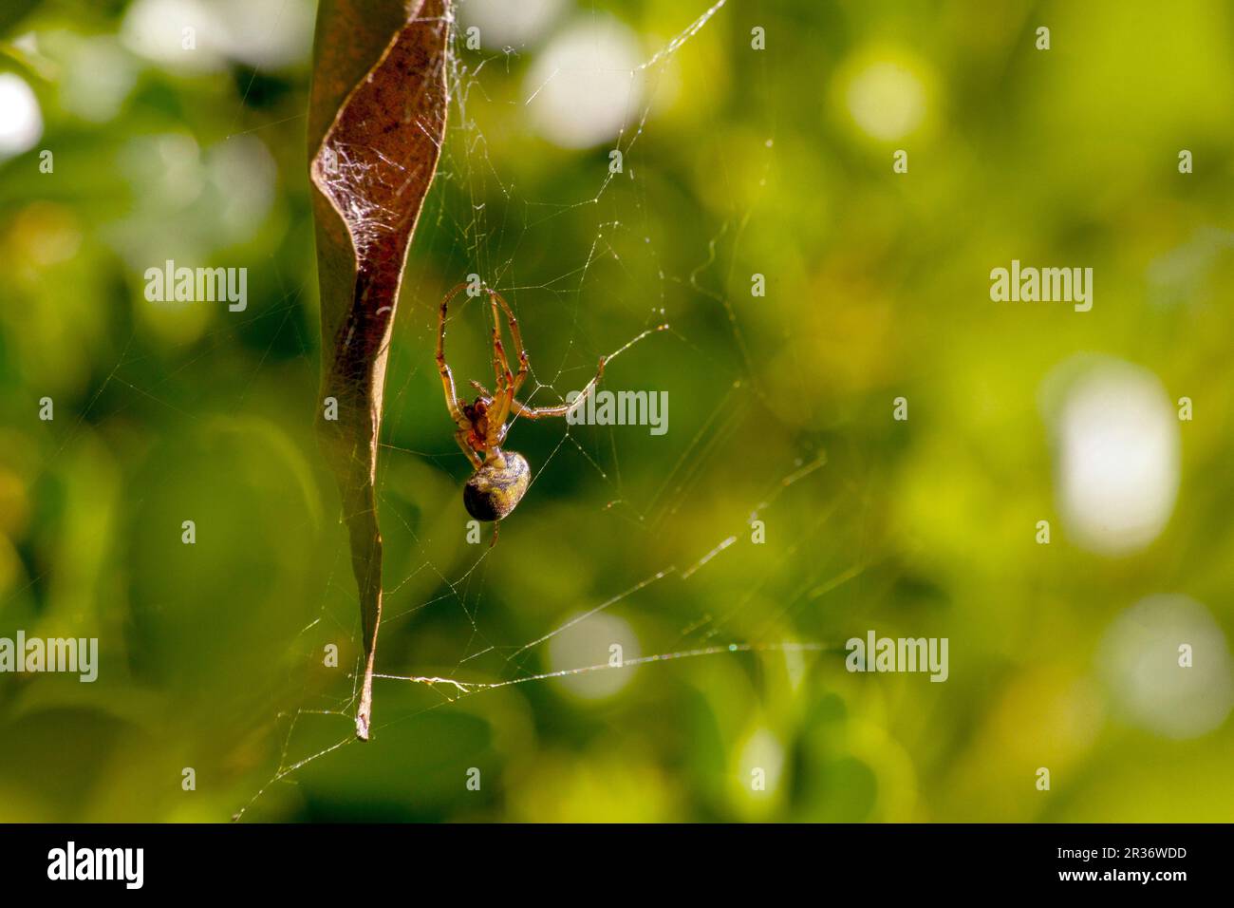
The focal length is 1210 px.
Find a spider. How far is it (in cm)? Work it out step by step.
Pixel: (492, 418)
Edge pixels: (489, 290), (496, 519)
Size in the image = sqrt((496 - 489)^2 + (519 - 290)^2) = 229 px
Actual size ≈ 1.8 cm
Distance from the camera = focal length * actual size / size in the image = 1210 * 1.8 / 229 = 9.5 cm
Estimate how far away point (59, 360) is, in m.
0.086
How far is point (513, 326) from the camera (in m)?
0.099
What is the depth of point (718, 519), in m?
0.100
